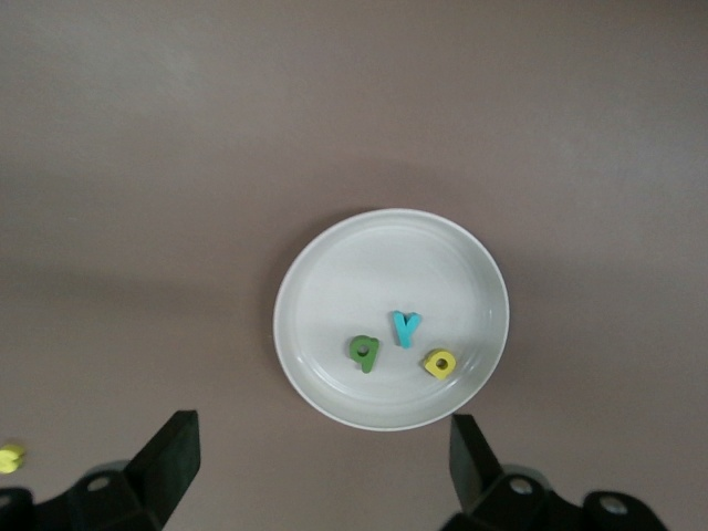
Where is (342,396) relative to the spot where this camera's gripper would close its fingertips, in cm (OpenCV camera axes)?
(-0.2, 5.9, 22.7)

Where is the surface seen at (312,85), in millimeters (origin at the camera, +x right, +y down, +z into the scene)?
(-35, -143, 337)

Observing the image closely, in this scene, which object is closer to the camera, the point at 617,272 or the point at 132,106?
the point at 132,106

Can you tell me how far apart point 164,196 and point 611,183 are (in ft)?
1.243

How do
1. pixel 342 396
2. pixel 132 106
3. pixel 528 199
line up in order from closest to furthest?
1. pixel 132 106
2. pixel 528 199
3. pixel 342 396

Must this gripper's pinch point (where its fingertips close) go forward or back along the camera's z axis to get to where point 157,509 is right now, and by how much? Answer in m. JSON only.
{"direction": "back", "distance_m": 0.046}

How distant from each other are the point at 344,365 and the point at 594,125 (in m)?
0.297

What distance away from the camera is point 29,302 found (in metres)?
0.366

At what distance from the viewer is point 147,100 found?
1.093ft

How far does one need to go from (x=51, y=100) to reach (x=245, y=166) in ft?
0.509

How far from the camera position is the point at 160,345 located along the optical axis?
38.1 cm

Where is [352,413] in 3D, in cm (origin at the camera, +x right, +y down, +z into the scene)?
(-0.4, 13.3, 39.0)

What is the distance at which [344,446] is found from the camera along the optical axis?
41.5 centimetres

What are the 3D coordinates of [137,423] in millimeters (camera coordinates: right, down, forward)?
(-206, 147, 399)

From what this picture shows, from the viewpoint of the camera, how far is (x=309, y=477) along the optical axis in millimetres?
422

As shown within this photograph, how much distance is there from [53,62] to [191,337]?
242mm

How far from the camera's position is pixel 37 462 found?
0.404 metres

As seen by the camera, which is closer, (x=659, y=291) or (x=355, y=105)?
(x=355, y=105)

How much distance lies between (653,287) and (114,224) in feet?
1.577

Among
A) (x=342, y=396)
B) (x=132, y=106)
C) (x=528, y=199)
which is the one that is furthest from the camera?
(x=342, y=396)

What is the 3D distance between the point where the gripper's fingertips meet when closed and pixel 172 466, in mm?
58

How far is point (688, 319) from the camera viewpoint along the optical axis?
1.318 feet

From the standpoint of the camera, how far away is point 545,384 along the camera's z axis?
410 millimetres

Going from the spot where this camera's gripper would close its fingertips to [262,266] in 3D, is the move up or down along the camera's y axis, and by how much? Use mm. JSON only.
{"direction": "up", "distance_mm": 61}

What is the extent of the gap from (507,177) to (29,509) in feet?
1.172

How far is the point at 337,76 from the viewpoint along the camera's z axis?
0.336 metres

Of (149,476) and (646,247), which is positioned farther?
(646,247)
